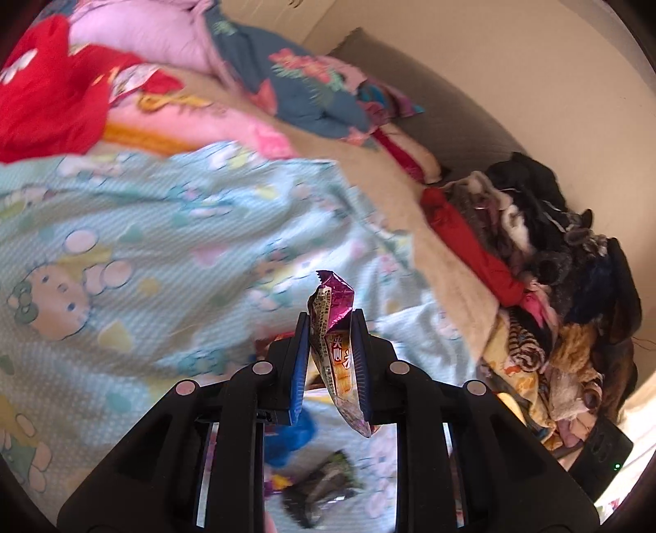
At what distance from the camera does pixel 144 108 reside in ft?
0.793

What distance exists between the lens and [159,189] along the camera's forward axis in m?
0.227

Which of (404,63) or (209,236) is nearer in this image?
(209,236)

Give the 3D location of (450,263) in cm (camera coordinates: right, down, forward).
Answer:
(36.2, 0.7, 68.6)

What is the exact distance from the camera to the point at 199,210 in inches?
10.43

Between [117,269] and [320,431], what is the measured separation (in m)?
0.239

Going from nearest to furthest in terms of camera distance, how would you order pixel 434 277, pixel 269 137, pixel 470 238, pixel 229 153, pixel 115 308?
1. pixel 115 308
2. pixel 229 153
3. pixel 269 137
4. pixel 434 277
5. pixel 470 238

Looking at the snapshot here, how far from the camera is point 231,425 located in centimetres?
5.2

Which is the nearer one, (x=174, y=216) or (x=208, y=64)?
(x=174, y=216)

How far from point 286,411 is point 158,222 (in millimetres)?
246

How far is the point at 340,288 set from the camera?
0.126 meters

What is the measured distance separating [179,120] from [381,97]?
1.363 metres

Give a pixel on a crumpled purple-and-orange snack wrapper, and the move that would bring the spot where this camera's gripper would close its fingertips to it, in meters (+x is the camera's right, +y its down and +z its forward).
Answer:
[333,349], offset (0.003, 0.006, -0.017)

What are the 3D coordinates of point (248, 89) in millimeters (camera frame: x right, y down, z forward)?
(-231, -500, 586)

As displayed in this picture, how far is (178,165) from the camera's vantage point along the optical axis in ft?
0.835

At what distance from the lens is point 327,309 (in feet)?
0.399

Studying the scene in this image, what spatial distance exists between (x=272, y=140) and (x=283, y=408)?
482 mm

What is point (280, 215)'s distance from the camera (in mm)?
324
